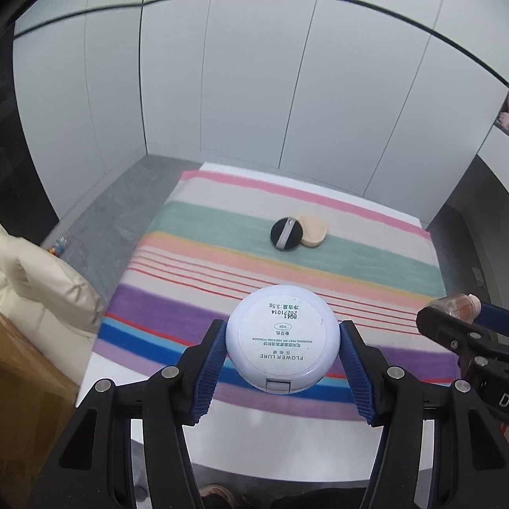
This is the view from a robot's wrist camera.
Question: is the white pressed-powder compact thinner than 2 cm across
a. No
b. Yes
Answer: a

Question: Looking at this photo, what's the depth of the white pressed-powder compact?
a. 5.8 cm
b. 10.8 cm
Answer: b

